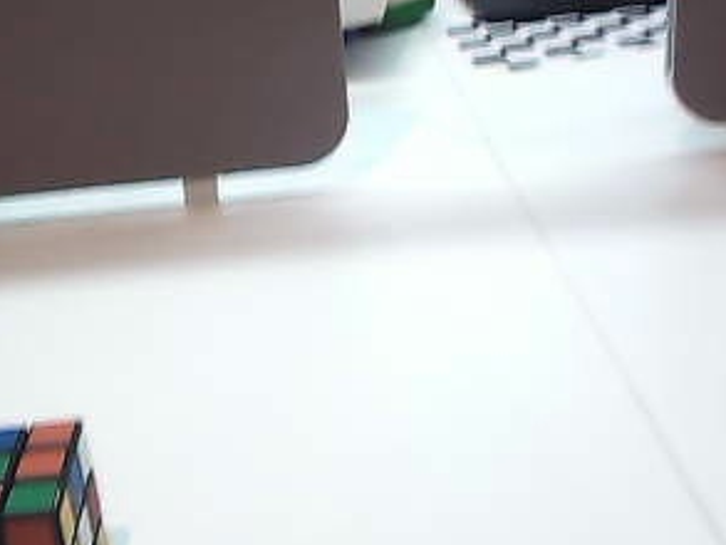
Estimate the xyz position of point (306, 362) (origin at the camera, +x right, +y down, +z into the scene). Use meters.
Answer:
(-0.027, 0.043, 0.529)

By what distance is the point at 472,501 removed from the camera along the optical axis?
1.379ft

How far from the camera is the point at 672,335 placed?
1.739 ft

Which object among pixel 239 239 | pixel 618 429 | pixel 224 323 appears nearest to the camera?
pixel 618 429

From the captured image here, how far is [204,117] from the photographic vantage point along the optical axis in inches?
27.88

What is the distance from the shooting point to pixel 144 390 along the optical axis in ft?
1.684

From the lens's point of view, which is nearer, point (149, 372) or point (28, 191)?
point (149, 372)

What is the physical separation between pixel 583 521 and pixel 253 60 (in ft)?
1.275

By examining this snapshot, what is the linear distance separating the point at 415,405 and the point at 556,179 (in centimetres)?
28.7

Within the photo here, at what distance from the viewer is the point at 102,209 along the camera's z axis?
2.456ft

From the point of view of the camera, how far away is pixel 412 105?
36.15 inches

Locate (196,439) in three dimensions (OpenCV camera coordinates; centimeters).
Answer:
(-7.0, 7.1, 47.2)

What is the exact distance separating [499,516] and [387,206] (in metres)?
0.328

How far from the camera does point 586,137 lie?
2.646 ft

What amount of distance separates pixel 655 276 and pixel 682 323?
2.18 inches

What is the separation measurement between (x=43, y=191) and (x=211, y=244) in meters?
0.132

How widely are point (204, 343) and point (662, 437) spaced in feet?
0.717

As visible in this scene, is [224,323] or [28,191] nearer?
[224,323]

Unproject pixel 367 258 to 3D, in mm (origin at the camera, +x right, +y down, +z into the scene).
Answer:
(3, -8, 638)

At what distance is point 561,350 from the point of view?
1.719 ft

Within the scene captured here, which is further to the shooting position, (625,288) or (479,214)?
(479,214)

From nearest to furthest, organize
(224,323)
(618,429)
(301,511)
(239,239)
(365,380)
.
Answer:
1. (301,511)
2. (618,429)
3. (365,380)
4. (224,323)
5. (239,239)

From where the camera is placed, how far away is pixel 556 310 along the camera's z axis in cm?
56.2
